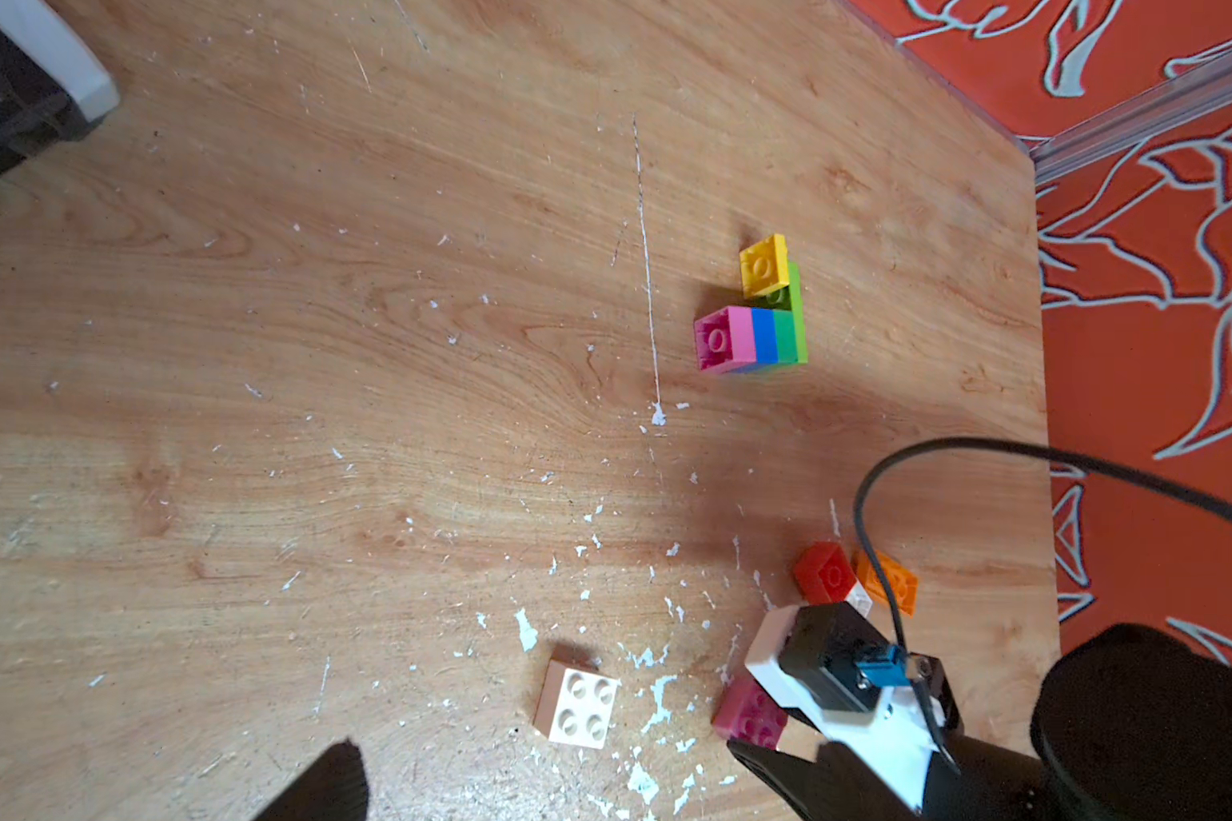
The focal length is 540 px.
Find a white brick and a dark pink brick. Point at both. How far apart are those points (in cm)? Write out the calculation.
White brick: pixel (577, 705), depth ≈ 28.6 cm
Dark pink brick: pixel (752, 715), depth ≈ 32.9 cm
Offset across the image ≈ 10.9 cm
Depth offset = 32.9 - 28.6 = 4.3 cm
Straight-line distance = √(offset across the image² + depth offset²) = √(10.9² + 4.3²) = 11.7 cm
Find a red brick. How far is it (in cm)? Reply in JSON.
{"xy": [824, 573], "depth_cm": 39.0}
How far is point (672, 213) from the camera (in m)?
0.36
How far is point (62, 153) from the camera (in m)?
0.18
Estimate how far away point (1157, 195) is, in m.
0.54
